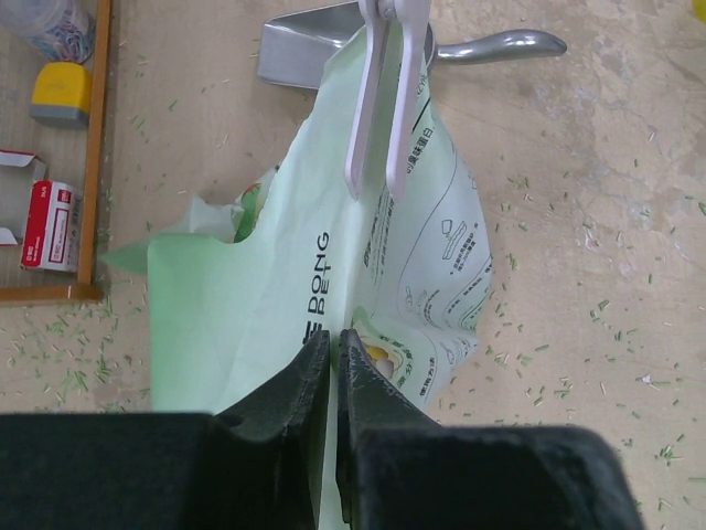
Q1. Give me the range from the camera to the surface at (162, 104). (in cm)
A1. 37.6 centimetres

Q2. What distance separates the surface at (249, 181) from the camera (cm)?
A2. 36.0 centimetres

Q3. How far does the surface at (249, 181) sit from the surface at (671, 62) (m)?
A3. 0.355 metres

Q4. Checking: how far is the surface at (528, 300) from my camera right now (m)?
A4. 0.327 metres

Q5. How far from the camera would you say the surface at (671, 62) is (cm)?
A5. 34.1 centimetres

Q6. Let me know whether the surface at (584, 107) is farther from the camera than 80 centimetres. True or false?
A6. false

